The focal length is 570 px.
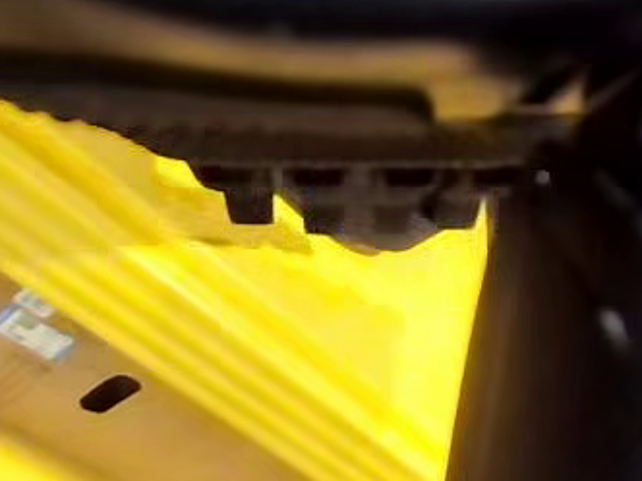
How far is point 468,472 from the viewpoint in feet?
0.242

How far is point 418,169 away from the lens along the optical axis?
0.072 m

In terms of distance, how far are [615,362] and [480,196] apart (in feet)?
0.104

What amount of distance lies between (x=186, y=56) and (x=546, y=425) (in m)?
0.051

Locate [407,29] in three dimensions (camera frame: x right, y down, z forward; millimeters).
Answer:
(7, -18, 49)

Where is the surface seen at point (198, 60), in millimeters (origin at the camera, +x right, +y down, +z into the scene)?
(-12, -17, 56)

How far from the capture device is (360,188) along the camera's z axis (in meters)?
0.078

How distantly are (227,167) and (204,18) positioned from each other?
2.9 centimetres

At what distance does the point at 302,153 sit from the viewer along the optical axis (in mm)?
72

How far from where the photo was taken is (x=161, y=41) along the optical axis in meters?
0.055

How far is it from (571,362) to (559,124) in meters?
0.025

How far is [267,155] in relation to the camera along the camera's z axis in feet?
0.238

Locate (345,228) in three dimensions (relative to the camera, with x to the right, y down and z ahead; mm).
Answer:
(4, -2, 91)

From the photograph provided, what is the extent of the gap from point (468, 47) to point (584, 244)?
21mm

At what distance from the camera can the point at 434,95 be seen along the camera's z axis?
57 millimetres

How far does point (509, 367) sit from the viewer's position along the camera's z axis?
0.064 m

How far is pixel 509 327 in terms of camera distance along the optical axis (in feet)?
0.211
